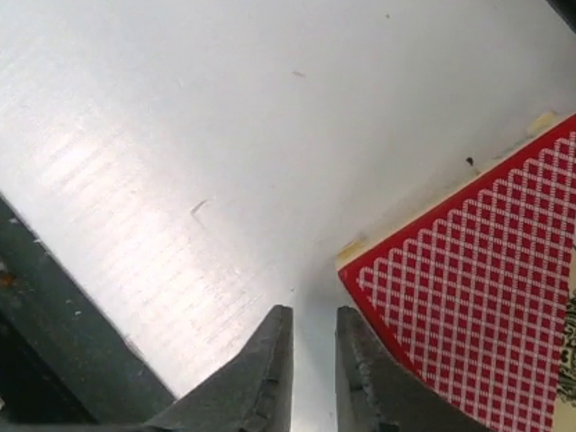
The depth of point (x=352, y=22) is 0.150 m.
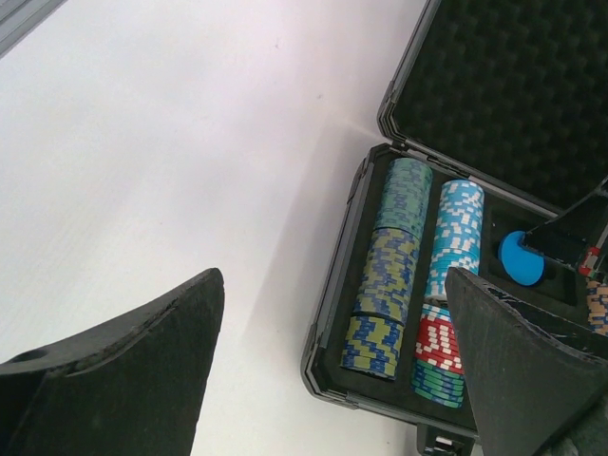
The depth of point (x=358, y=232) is 0.308 m.
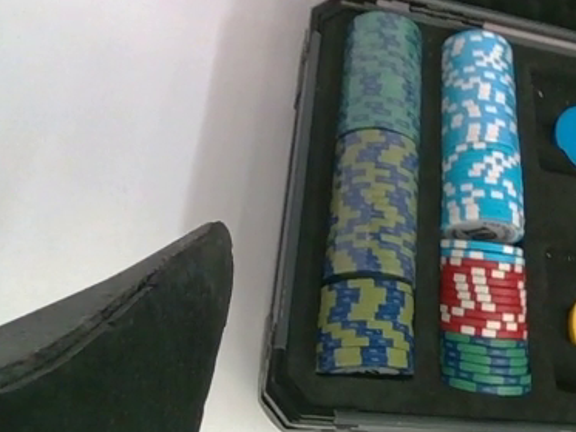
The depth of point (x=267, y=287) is 0.328 m.
